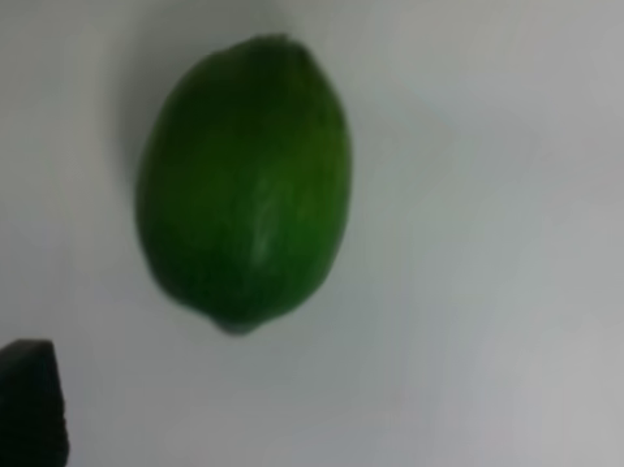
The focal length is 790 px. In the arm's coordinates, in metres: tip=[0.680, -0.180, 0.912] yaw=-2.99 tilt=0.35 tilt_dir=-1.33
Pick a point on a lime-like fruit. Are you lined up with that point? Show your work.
Lime-like fruit: at (246, 182)
Spot straight below the gripper: (384, 269)
Gap right in the picture ≈ -0.036 m
Gap up in the picture ≈ 0.031 m
Picture right, in the arm's axes = (cos(yaw), sin(yaw)) = (cos(-2.99), sin(-2.99)) = (-0.989, -0.151)
Picture up, in the arm's axes = (-sin(yaw), cos(yaw)) = (0.151, -0.989)
Move = gap right · picture right + gap up · picture up = -0.036 · (-0.989, -0.151) + 0.031 · (0.151, -0.989) = (0.040, -0.025) m
Goal = tip + move = (0.680, -0.180) + (0.040, -0.025) = (0.720, -0.205) m
Distance to move = √(0.040² + (-0.025)²) = 0.047 m
Lined up (within 0.02 m)? 0.047 ≥ 0.02, so no
